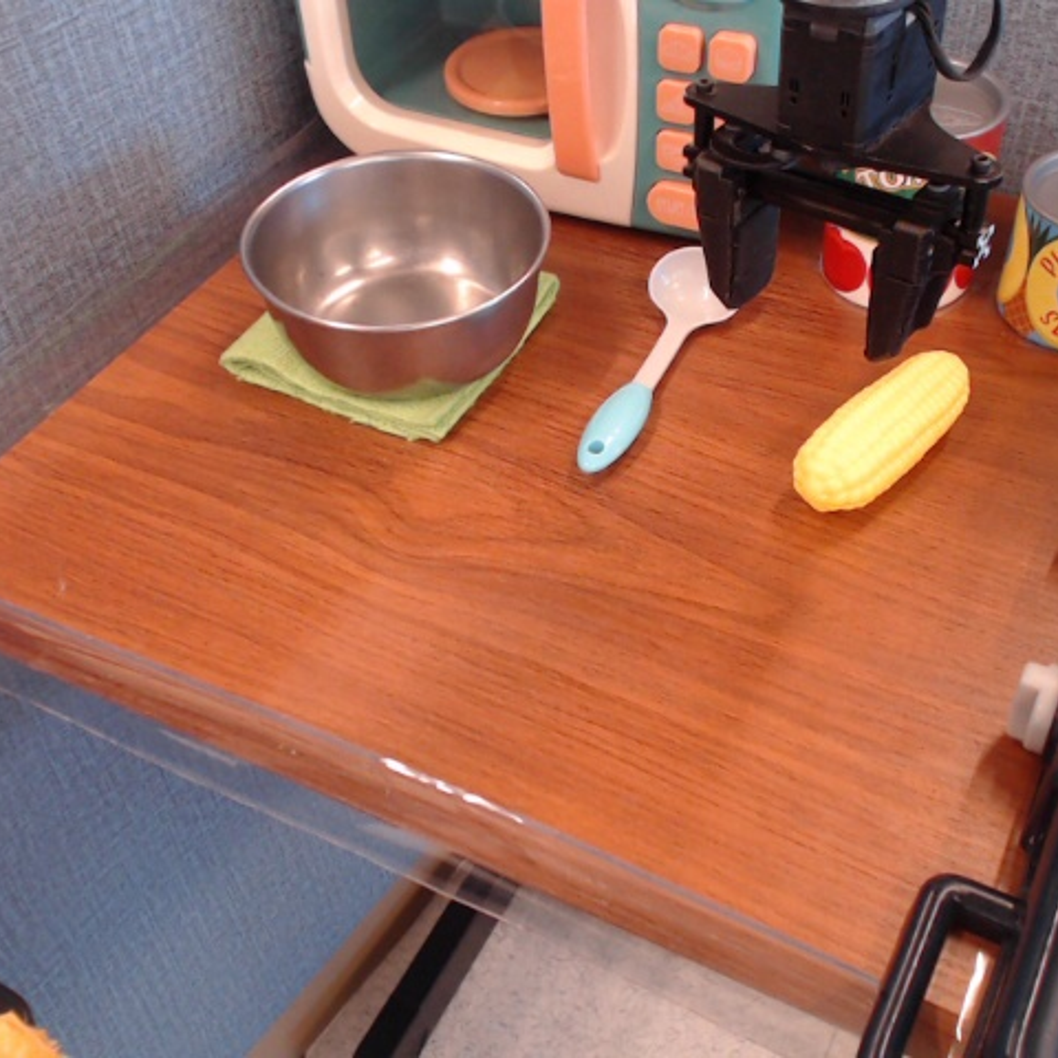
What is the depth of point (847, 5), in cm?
34.0
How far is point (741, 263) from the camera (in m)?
0.43
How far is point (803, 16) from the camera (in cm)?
35.7
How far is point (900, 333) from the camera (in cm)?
39.8
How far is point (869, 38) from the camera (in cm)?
35.0
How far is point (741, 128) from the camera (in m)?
0.41
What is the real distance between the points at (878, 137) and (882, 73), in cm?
1.9
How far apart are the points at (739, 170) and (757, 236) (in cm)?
2.9
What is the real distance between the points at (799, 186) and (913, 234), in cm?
4.4
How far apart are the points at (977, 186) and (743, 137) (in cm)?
7.8
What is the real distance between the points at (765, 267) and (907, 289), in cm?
7.0
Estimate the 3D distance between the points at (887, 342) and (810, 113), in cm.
7.2
